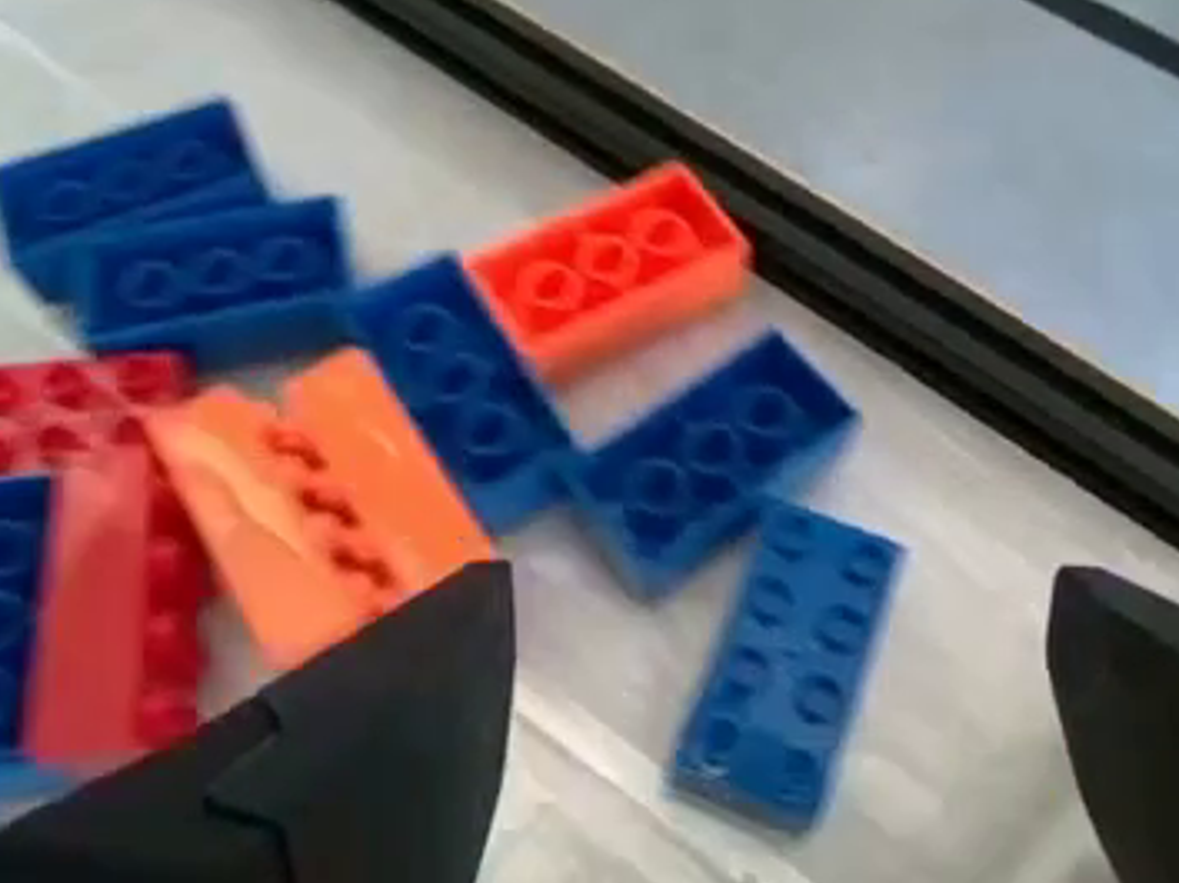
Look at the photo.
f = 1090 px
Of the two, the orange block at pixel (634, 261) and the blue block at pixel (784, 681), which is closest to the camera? blue block
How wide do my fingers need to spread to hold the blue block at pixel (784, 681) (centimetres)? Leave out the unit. 3.1
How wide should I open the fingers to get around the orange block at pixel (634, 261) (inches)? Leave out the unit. 1.5
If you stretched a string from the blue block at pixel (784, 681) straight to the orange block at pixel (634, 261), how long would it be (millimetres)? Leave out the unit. 111
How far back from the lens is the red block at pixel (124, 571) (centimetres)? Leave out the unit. 21.7
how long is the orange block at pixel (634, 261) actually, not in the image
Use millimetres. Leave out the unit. 63
